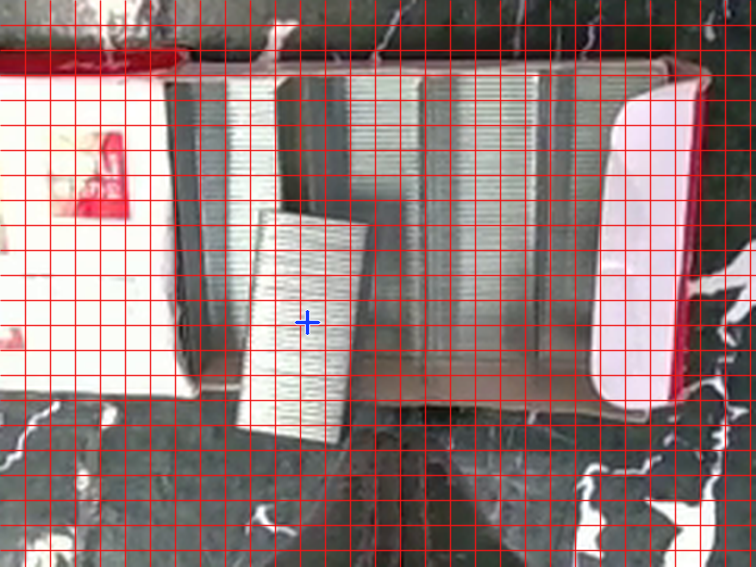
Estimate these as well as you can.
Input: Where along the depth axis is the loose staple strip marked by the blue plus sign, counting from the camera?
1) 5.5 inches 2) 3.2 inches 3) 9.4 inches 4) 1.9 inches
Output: 1)
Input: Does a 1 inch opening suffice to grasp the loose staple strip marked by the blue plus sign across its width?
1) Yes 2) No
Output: 1)
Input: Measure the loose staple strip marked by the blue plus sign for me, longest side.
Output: 1.0 inches
